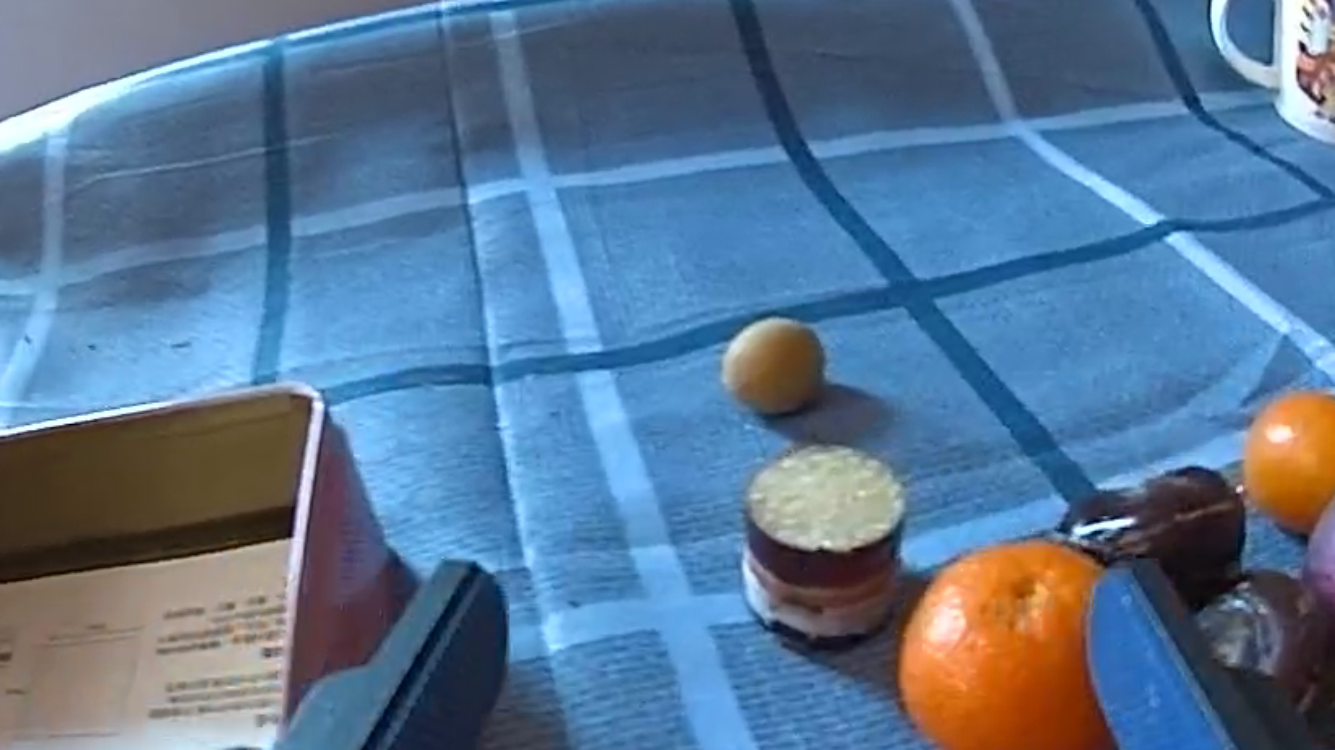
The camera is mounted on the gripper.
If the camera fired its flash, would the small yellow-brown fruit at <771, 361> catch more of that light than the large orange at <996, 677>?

no

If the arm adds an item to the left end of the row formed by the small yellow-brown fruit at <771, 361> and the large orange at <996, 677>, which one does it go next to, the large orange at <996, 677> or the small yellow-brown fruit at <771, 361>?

the small yellow-brown fruit

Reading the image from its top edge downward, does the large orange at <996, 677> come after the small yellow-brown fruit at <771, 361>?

yes

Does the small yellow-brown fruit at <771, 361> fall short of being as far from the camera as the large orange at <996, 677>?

no

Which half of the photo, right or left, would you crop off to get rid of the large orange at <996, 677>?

right

